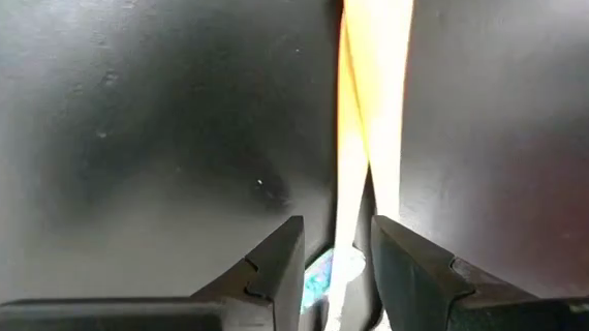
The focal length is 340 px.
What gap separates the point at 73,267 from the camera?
10.8 centimetres

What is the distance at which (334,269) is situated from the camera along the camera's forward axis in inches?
5.16

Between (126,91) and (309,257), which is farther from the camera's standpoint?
(309,257)

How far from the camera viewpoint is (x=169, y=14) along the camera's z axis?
0.088m

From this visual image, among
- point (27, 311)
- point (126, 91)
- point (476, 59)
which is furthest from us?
point (476, 59)

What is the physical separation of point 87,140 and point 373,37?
0.086 metres

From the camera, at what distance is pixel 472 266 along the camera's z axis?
6.9 cm

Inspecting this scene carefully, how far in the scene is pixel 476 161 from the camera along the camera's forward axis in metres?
0.135

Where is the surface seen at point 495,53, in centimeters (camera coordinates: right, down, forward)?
(7.3, -4.0, 11.8)

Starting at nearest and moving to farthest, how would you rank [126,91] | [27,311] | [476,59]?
1. [27,311]
2. [126,91]
3. [476,59]

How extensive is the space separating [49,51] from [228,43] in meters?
0.043

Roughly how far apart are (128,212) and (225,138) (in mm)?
38

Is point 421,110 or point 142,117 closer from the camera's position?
point 142,117

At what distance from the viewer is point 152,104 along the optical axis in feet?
0.312

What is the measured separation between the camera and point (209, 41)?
9.3cm

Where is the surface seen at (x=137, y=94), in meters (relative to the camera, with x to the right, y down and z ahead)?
(-0.043, -0.019, 0.093)

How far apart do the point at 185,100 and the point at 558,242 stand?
0.656 ft

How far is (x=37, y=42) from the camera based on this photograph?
0.273 ft

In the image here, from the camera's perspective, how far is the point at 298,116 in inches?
4.22

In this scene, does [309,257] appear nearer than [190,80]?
No

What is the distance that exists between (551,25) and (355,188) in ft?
0.309

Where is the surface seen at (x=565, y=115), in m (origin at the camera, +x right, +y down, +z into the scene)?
(0.117, -0.022, 0.139)

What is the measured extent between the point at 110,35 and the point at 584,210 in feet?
0.733
